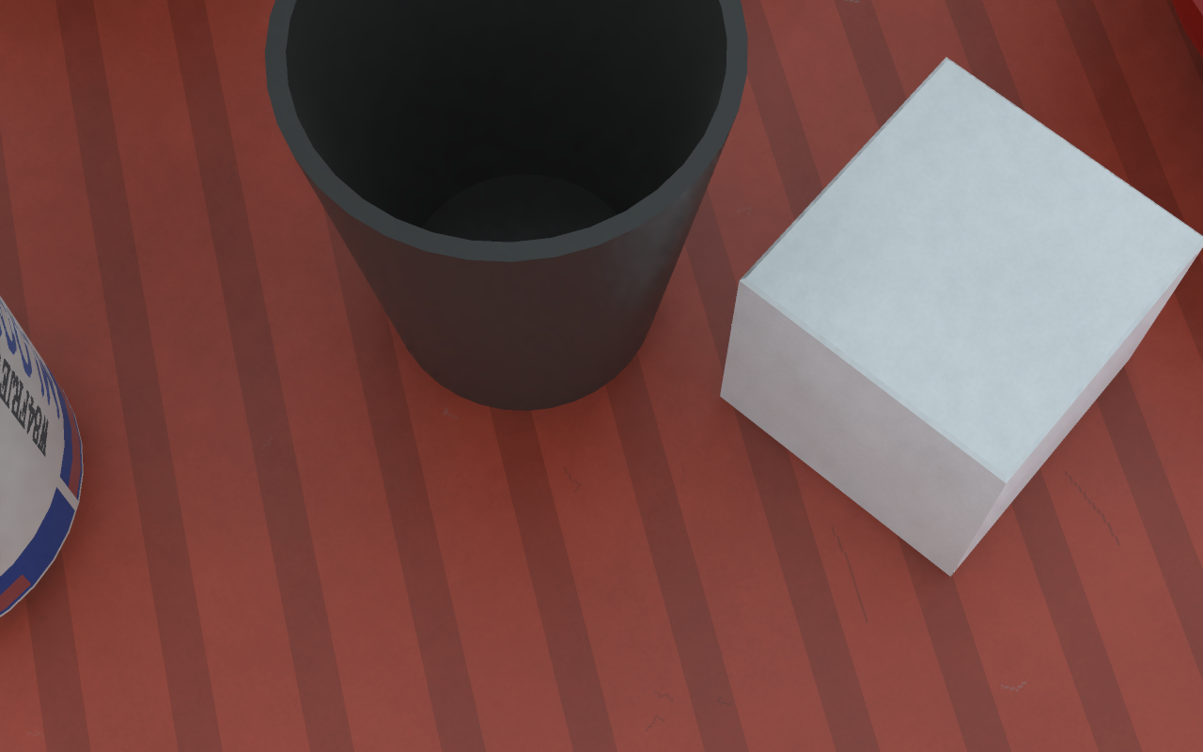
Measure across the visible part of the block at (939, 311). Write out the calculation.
True size: about 7.0 cm
Edges: (815, 471), (1071, 144)
Size in pixels = sqrt((1071 - 815)^2 + (471 - 144)^2) = 415 px
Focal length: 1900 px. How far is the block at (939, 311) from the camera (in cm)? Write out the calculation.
Distance = focal length * true size / size in pixels = 1900 * 7.0 / 415 = 32.0 cm
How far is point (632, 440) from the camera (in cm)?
33.5
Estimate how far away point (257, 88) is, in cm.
36.2
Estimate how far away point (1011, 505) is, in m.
0.331
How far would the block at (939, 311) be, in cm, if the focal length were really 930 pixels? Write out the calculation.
Distance = focal length * true size / size in pixels = 930 * 7.0 / 415 = 15.7 cm
